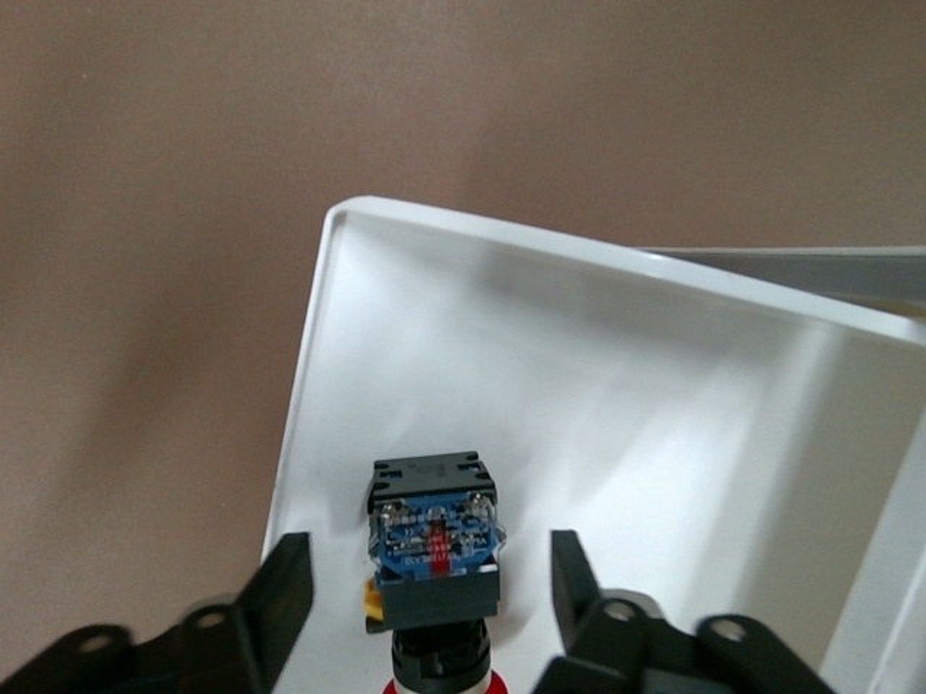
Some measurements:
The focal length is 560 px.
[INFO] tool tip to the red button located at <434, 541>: 24 millimetres
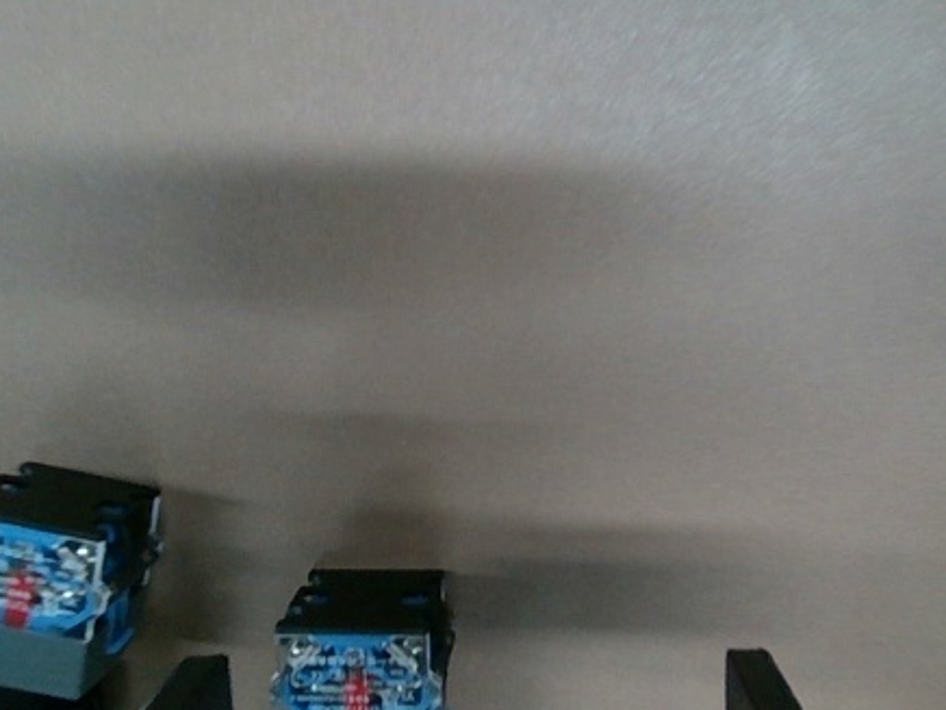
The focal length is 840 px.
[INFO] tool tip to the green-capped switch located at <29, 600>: 95 millimetres
